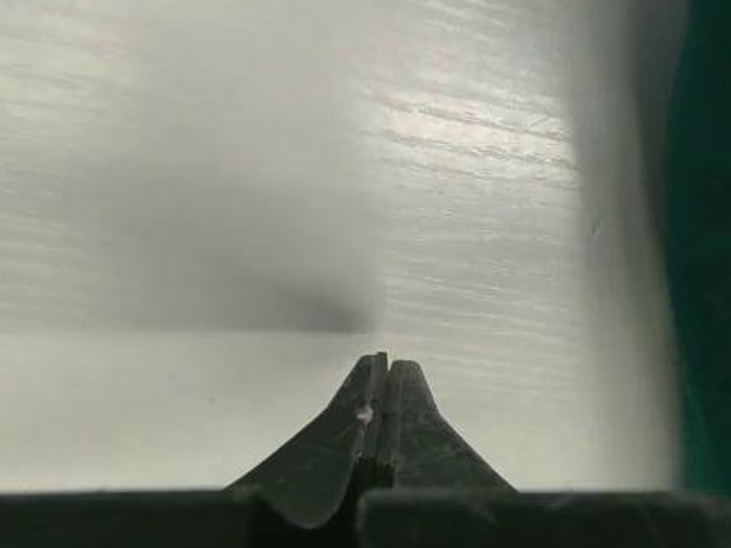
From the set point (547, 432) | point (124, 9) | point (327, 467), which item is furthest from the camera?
point (547, 432)

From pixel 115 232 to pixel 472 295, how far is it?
0.251 feet

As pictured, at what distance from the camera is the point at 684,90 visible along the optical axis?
11.8 cm

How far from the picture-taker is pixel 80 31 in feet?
0.364

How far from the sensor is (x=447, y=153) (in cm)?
13.3

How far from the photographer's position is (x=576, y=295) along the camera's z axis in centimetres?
15.8

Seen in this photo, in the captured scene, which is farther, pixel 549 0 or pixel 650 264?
pixel 650 264

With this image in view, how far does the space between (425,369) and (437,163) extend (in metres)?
0.053

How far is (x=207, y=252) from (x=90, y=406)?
0.048 meters

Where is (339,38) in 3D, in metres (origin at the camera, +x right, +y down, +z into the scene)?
(-0.004, -0.041, 0.118)

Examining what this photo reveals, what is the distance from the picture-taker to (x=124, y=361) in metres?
0.145

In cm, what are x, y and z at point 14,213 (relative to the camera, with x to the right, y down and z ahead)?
(-6.3, -1.1, 12.4)

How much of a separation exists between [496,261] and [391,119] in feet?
0.138

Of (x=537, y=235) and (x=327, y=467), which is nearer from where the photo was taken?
(x=327, y=467)

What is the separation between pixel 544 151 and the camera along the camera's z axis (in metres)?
0.136

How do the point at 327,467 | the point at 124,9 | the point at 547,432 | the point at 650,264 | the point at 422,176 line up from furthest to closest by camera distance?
the point at 547,432 → the point at 650,264 → the point at 422,176 → the point at 124,9 → the point at 327,467

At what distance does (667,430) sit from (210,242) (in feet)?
0.480

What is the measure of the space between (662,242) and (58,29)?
132 mm

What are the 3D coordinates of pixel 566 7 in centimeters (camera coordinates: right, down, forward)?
(3.7, -4.9, 12.1)

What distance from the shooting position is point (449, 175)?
0.136 metres

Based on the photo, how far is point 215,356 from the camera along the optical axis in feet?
0.486

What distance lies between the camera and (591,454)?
19.1 centimetres

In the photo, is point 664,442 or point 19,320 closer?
point 19,320
